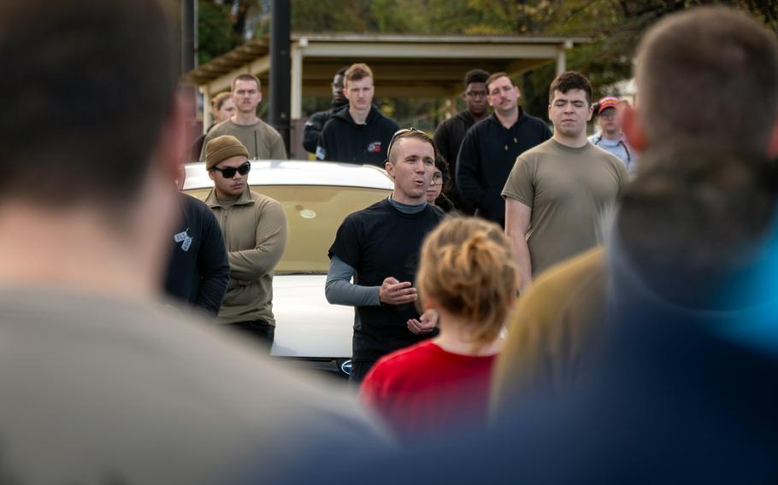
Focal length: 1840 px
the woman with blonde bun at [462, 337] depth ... 169 in
